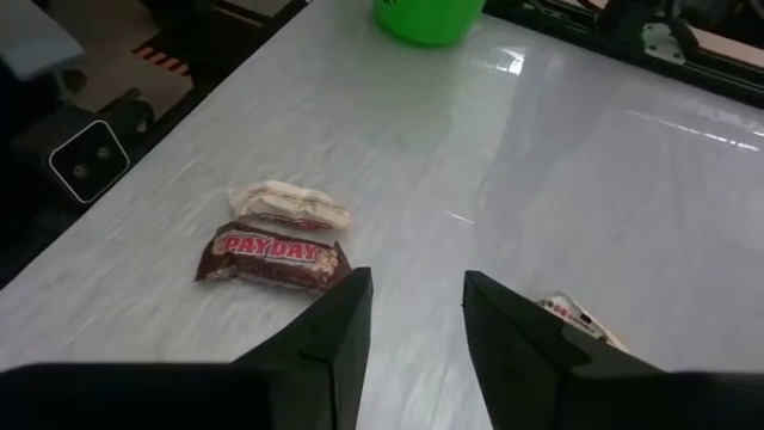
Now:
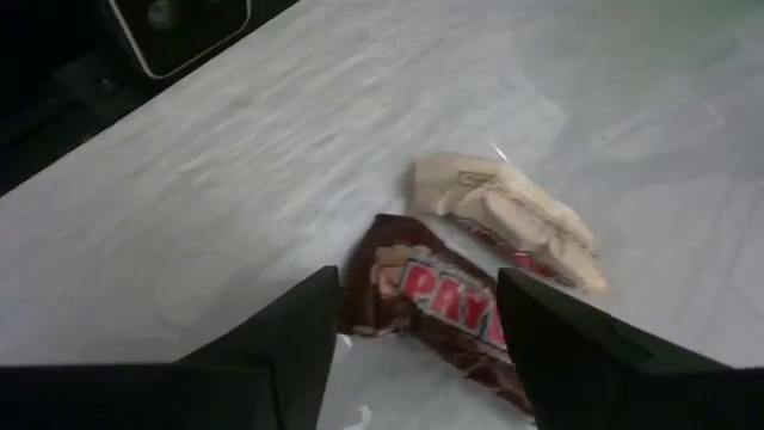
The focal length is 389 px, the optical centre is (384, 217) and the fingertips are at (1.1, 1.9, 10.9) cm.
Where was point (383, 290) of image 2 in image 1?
[215, 253]
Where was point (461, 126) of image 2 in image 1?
[259, 173]
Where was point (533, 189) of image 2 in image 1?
[289, 187]
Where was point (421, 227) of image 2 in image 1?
[238, 223]
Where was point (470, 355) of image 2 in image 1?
[266, 267]
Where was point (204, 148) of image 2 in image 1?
[118, 225]
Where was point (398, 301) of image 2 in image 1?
[225, 256]
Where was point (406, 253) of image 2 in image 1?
[225, 235]
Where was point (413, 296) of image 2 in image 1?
[229, 249]
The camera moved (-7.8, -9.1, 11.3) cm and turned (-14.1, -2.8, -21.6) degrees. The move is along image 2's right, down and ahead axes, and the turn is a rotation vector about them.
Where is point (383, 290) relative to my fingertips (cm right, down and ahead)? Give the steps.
Match in image 1: (215, 253)
Lens distortion: small
With the camera's turn undone = (215, 253) rotated by (14.1, 2.8, 21.6) degrees = (249, 97)
Disparity in y = 97 − 290 = -193 px
Pixels from centre = 97 − 217 = -120 px
Depth = (focal length × move down − pixels from centre × move ahead) / disparity = (389 × (-9.1) − (-120) × 11.3) / (-193) = (-3539.9 − (-1356)) / (-193) = -2183.9 / (-193) = 11.3 cm
Right of the camera = (x − centre x) × depth / focal length = (383 − 384) × 11.3 / 389 = 0.0 cm
Down from the camera = (y − centre y) × depth / focal length = (290 − 217) × 11.3 / 389 = 2.1 cm
From the fingertips = (right, down, depth) − fingertips = (0.0, 2.1, 11.3) − (1.1, 1.9, 10.9) = (-1.1, 0.2, 0.4) cm
Between the fingers? yes
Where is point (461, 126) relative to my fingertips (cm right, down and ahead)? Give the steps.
Match in image 1: (259, 173)
Lens distortion: small
With the camera's turn undone = (259, 173) rotated by (14.1, 2.8, 21.6) degrees = (316, 31)
Disparity in x = 316 − 461 = -145 px
Pixels from centre = 316 − 384 = -68 px
Depth = (focal length × move right − pixels from centre × move ahead) / disparity = (389 × (-7.8) − (-68) × 11.3) / (-145) = (-3034.2 − (-768.4)) / (-145) = -2265.8 / (-145) = 15.6 cm
Right of the camera = (x − centre x) × depth / focal length = (461 − 384) × 15.6 / 389 = 3.1 cm
Down from the camera = (y − centre y) × depth / focal length = (126 − 217) × 15.6 / 389 = -3.6 cm
From the fingertips = (right, down, depth) − fingertips = (3.1, -3.6, 15.6) − (1.1, 1.9, 10.9) = (2.0, -5.5, 4.7) cm
Between the fingers? no
